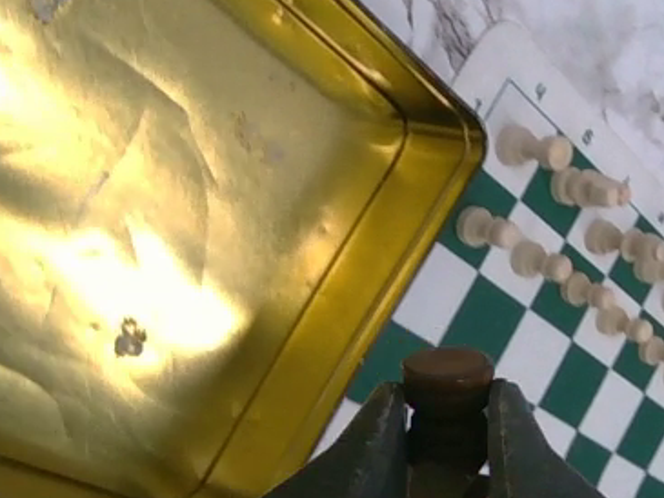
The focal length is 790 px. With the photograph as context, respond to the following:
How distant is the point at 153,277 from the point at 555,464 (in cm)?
19.8

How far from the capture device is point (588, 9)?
34.3cm

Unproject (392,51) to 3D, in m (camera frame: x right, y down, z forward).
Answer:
(0.020, -0.062, 0.252)

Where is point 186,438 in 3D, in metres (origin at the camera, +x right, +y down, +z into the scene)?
(-0.050, 0.067, 0.288)

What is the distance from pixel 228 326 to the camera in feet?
0.943

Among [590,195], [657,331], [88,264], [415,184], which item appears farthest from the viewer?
[657,331]

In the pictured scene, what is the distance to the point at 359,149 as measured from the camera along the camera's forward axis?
0.981 feet

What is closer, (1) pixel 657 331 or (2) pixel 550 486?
(2) pixel 550 486

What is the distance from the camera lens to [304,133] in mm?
288

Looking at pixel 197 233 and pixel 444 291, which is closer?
pixel 197 233

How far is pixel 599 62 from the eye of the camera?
0.352 meters

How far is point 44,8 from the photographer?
24.5 cm

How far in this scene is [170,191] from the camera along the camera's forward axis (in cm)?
27.0

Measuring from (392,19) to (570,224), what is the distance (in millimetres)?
130

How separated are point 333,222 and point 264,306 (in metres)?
0.040

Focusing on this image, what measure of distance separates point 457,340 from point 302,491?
10.08 inches

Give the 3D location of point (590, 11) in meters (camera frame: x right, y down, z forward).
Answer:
(0.116, -0.107, 0.344)

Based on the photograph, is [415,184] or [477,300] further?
[477,300]

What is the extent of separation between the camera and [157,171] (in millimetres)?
267

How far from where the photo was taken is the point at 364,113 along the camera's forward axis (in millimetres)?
297

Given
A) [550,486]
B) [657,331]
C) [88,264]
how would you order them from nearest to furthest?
[550,486] → [88,264] → [657,331]

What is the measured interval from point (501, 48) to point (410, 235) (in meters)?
0.104

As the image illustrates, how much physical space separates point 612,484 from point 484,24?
257mm
